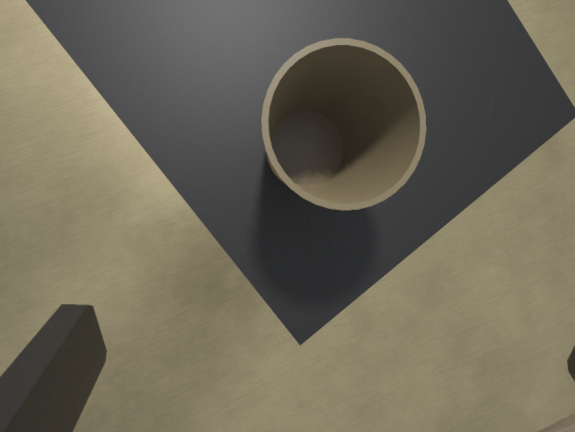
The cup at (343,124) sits 26.6 centimeters from the camera.
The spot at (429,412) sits 29.8 centimeters from the camera.
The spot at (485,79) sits 29.6 centimeters from the camera.
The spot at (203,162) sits 26.7 centimeters from the camera.
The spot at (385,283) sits 29.0 centimeters from the camera.
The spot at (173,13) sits 26.1 centimeters from the camera.
